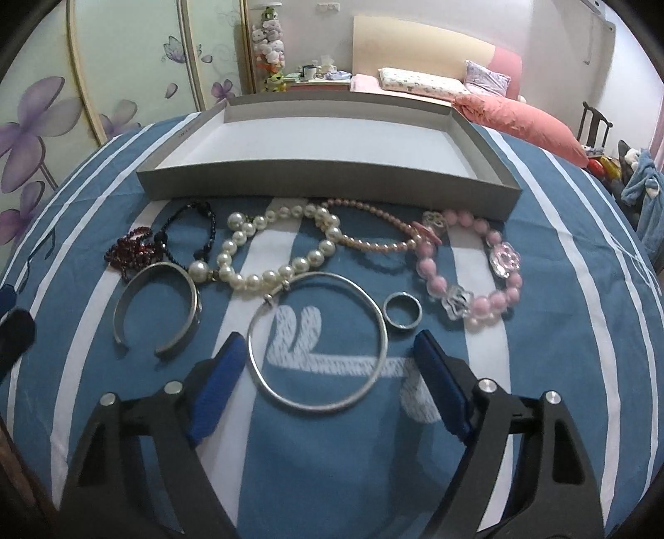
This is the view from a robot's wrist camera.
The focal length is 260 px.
- When you look at this picture and think about how far things are from the camera, which would you say is nearer, point x=229, y=454 or point x=208, y=142?
- point x=229, y=454
- Distance of point x=131, y=332 from camera < 0.3 m? (Y/N)
- Y
- depth of point x=287, y=261
- 0.15 m
- Work out how far point x=472, y=215 is from the camera's viewpoint.
- 0.17 m
- In three-dimensional space, how far apart are point x=223, y=338 and point x=472, y=215?
- 0.18 m
- how far between point x=141, y=373 and point x=208, y=142
- 0.28 m
- Estimate the true distance between point x=287, y=261 and point x=229, y=454.
- 0.11 m
- In this picture, how far from the camera is point x=141, y=373?
- 0.11 m
